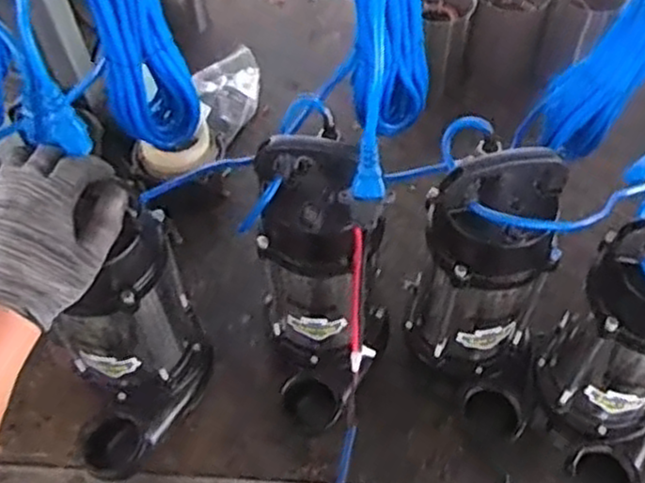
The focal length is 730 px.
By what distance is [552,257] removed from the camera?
2.290ft

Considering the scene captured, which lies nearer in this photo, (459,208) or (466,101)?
(459,208)

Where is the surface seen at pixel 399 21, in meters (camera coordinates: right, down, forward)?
(0.063, -0.182, 0.601)

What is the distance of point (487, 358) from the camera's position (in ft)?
2.75

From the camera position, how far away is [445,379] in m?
0.92

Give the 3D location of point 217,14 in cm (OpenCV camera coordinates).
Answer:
(-18.9, -41.2, 133.7)

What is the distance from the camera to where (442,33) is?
1120 mm

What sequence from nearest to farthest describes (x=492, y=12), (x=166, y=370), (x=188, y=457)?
1. (x=166, y=370)
2. (x=188, y=457)
3. (x=492, y=12)

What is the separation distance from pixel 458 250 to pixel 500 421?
1.024 feet

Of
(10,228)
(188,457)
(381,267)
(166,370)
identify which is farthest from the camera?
(381,267)

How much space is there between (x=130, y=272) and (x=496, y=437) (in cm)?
48.5

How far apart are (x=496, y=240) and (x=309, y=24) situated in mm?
796

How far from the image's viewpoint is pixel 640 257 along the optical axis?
0.63 metres

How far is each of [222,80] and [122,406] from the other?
23.31 inches

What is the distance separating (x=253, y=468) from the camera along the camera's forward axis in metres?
0.88

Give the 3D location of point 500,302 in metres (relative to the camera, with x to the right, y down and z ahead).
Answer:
(0.181, 0.062, 0.736)

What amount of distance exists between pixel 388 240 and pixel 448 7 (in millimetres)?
421

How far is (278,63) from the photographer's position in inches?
50.01

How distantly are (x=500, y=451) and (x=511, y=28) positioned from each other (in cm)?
66.9

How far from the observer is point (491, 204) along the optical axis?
0.69 m

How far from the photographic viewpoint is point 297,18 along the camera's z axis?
1.34 meters

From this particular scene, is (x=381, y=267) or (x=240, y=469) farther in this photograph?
(x=381, y=267)
